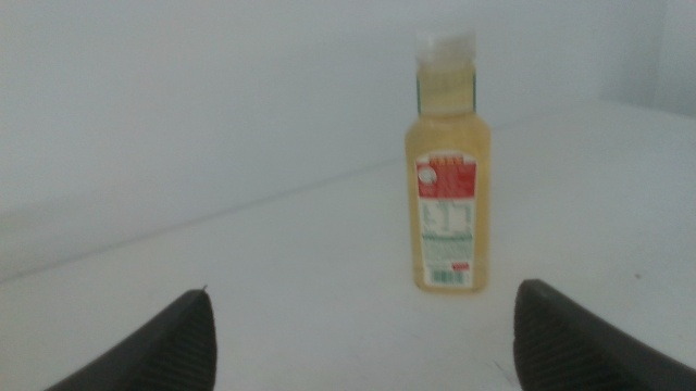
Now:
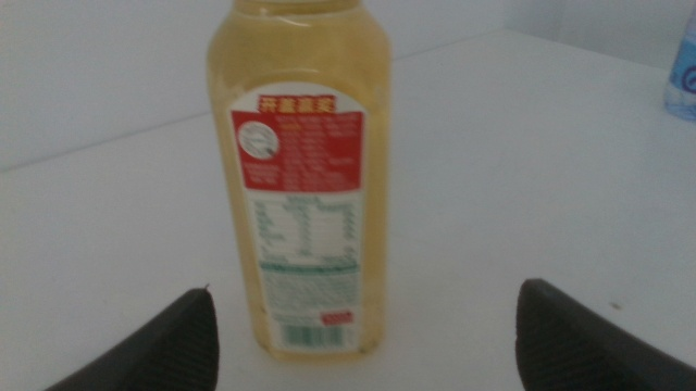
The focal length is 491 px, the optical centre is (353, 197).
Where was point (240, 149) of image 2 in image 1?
[418, 179]
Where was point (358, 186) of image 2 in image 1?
[473, 195]
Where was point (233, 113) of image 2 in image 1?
[416, 163]
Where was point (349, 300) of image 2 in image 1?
[467, 256]
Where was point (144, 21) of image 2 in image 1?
[341, 111]
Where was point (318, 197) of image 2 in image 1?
[453, 200]
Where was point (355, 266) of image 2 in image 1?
[470, 237]
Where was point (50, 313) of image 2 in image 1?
[307, 268]
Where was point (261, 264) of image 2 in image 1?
[422, 235]
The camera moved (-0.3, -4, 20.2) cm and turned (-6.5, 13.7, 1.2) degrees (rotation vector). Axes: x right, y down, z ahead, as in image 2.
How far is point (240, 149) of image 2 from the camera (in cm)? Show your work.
Same point in image 1: (418, 179)
Lens distortion: small
Corrected for the turn = (418, 179) rotated by (6.5, -13.7, -1.2) degrees = (299, 122)
Parallax in x = 299 - 240 = 59 px
Pixels from centre = 299 - 353 = -54 px
Depth = (focal length * move right - pixels from centre * move ahead) / parallax = (491 * (-0.3) - (-54) * 20.2) / 59 = (-147.3 - (-1090.8)) / 59 = 943.5 / 59 = 16.0 cm
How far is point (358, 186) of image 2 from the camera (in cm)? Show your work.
Same point in image 1: (473, 195)
Lens distortion: small
Corrected for the turn = (473, 195) rotated by (6.5, -13.7, -1.2) degrees = (353, 138)
Parallax in y = 138 - 186 = -48 px
Pixels from centre = 138 - 197 = -59 px
Depth = (focal length * move down - pixels from centre * move ahead) / parallax = (491 * (-4) - (-59) * 20.2) / (-48) = (-1964 - (-1191.8)) / (-48) = -772.2 / (-48) = 16.1 cm
